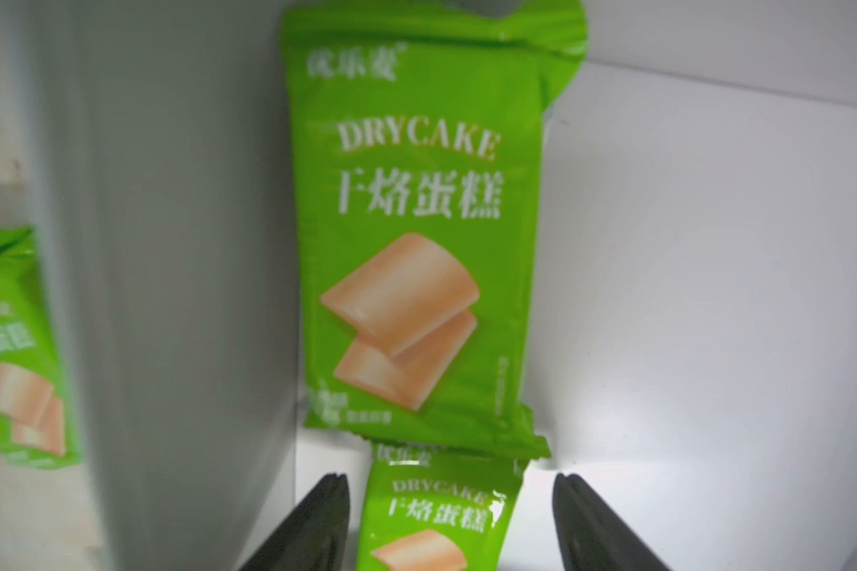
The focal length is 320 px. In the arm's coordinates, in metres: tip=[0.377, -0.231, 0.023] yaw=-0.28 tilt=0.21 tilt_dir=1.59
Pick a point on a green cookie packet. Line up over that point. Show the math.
Green cookie packet: pixel (441, 515)
Spot straight below the gripper: (437, 477)
Offset right in the picture ≈ 0.002 m
Offset up in the picture ≈ -0.003 m
Picture right, in the arm's axes = (cos(yaw), sin(yaw)) = (cos(-0.28), sin(-0.28)) = (0.961, -0.276)
Picture up, in the arm's axes = (-sin(yaw), cos(yaw)) = (0.276, 0.961)
Move = offset right * picture right + offset up * picture up = 0.002 * (0.961, -0.276) + (-0.003) * (0.276, 0.961) = (0.001, -0.003) m
Goal = tip + move = (0.377, -0.231) + (0.001, -0.003) = (0.378, -0.234) m
Distance to move = sqrt(0.001^2 + (-0.003)^2) = 0.003 m
Already lined up (within 0.02 m)? 0.003 < 0.02, so yes
